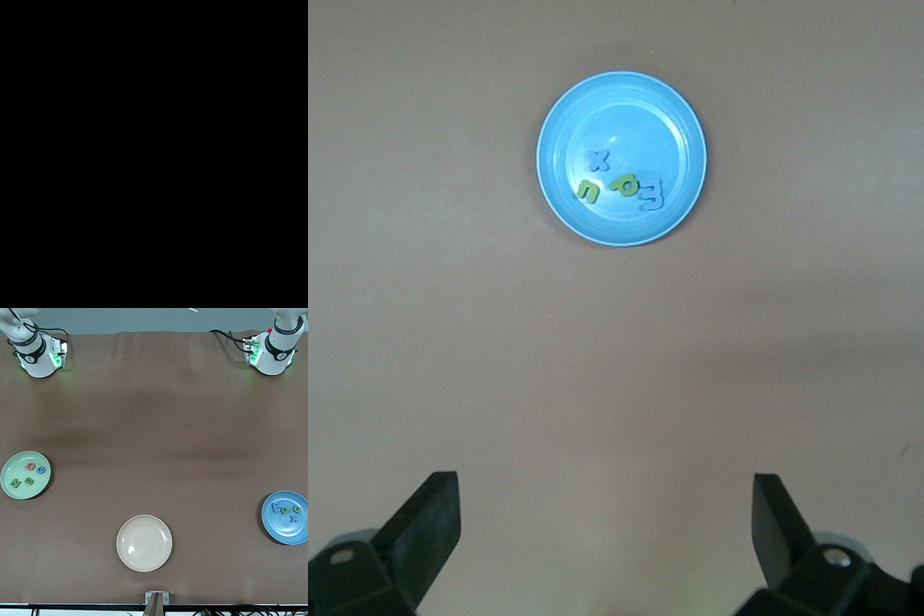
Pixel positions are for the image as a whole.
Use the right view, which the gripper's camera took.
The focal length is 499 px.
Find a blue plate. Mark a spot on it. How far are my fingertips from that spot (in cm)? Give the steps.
Where the fingertips would meet: at (605, 501), depth ~ 16.4 cm
Blue plate: at (558, 193), depth ~ 59.8 cm
Forward = object depth - fingertip depth = 59.8 - 16.4 = 43.4 cm
Right of the fingertips ~ -8.3 cm
Down from the fingertips ~ -20.7 cm
Total distance = sqrt(forward**2 + right**2 + down**2) = sqrt(43.4**2 + (-8.3)**2 + (-20.7)**2) = 48.8 cm
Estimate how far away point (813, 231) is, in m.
0.615
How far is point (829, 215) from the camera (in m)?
0.612
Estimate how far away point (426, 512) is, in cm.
12.8
